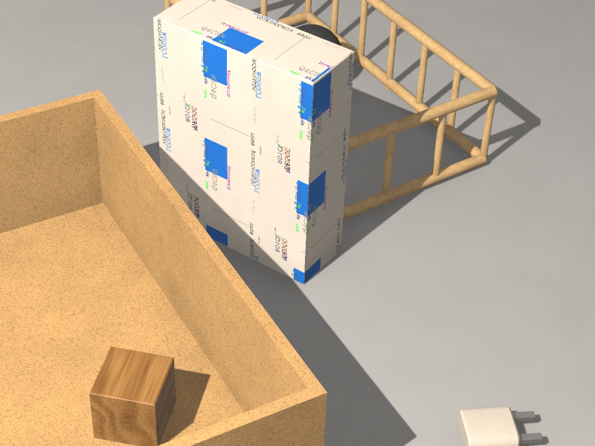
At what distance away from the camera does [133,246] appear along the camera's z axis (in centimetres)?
113.3

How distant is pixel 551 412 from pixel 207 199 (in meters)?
0.348

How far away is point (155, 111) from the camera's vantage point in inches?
51.30

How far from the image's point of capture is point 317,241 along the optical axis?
109.7cm

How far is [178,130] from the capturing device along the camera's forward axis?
1.100 m

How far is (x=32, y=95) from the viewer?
1.318 metres

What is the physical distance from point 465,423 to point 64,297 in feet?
1.163

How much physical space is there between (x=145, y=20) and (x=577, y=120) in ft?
1.606

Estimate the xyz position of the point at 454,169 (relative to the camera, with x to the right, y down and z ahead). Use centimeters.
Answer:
(15.0, -5.2, 122.5)

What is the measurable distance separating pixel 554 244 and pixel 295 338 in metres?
0.267

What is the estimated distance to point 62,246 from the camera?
3.720 ft

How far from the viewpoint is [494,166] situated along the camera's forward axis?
1.249 metres

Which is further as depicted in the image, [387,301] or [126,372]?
[387,301]

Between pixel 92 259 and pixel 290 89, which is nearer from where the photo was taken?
pixel 290 89

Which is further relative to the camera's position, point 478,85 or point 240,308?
point 478,85

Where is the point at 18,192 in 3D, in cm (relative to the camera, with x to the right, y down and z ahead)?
(-24.6, -2.7, 112.8)

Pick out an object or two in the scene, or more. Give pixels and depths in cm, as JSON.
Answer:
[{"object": "plug", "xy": [494, 427], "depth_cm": 96.9}]

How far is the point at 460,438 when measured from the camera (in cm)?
98.2
